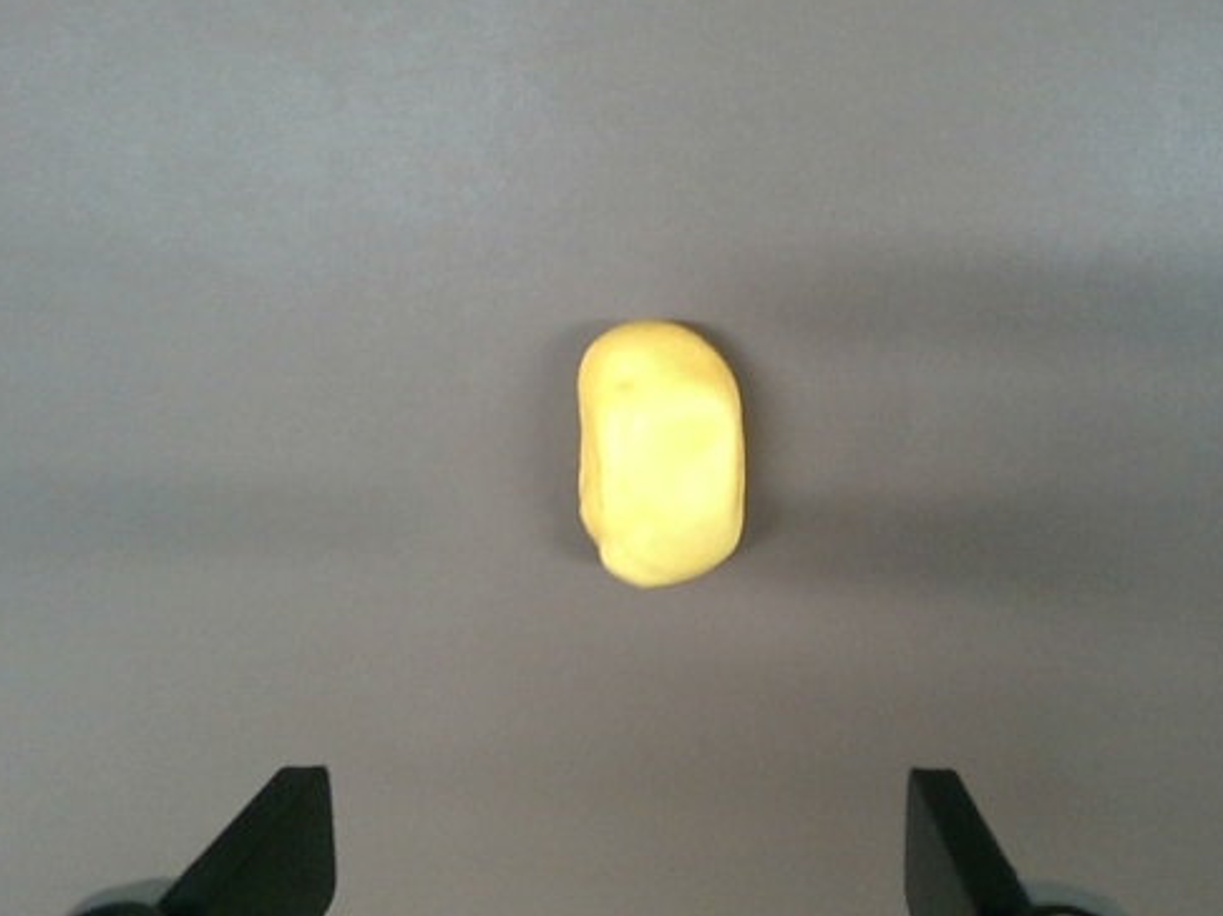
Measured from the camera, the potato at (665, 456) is 32.0 centimeters away.
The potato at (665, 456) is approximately 5.6 centimeters in width.
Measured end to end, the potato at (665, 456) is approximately 9.0 centimeters.
